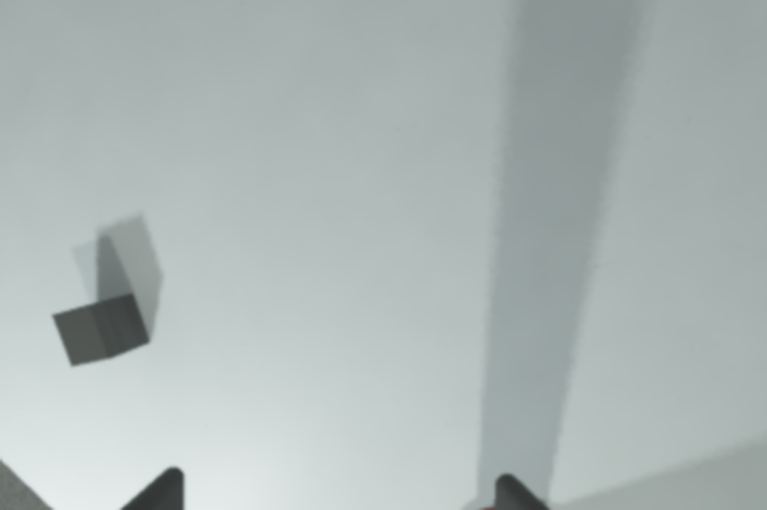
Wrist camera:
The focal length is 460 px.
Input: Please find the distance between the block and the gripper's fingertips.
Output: 15.4 inches.
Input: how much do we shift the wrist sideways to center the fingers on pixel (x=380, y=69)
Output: Right 1.2 inches.
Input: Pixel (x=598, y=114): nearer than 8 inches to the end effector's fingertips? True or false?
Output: False.
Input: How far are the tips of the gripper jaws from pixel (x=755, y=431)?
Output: 14.0 inches.
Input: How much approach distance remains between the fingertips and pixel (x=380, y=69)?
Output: 8.8 inches.
